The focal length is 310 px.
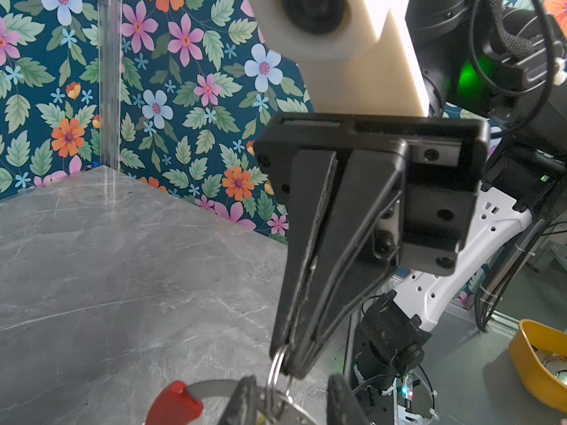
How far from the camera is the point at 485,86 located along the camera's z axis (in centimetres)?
20.3

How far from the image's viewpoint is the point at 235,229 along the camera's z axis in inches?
29.29

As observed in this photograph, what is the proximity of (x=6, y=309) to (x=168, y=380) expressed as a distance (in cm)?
24.5

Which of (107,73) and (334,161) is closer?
(334,161)

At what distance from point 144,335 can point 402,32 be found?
491 mm

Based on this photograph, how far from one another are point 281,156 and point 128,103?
2.616ft

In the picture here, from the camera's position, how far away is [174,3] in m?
0.672

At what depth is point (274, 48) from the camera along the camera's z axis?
0.097 m

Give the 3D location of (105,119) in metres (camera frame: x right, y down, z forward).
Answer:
(-0.453, -0.221, 0.807)

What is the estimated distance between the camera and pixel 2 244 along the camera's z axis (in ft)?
1.738

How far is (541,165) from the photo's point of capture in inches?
14.64

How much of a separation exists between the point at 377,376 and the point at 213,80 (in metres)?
0.645

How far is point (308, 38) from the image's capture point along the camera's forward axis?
0.091 metres

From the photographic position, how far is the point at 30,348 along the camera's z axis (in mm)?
406

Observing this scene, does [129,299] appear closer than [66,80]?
Yes

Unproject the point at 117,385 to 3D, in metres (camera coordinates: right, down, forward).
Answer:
(-0.210, 0.206, 0.396)

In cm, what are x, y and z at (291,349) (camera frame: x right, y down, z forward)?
(0.3, 4.3, 10.4)

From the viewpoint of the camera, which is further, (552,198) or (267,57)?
(267,57)

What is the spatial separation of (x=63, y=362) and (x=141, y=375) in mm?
98

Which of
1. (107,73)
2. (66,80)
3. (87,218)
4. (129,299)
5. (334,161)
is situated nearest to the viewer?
(334,161)

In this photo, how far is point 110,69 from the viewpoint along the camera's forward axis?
2.482ft

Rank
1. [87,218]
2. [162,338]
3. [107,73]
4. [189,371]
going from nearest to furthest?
1. [189,371]
2. [162,338]
3. [87,218]
4. [107,73]

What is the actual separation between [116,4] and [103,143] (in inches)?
12.22
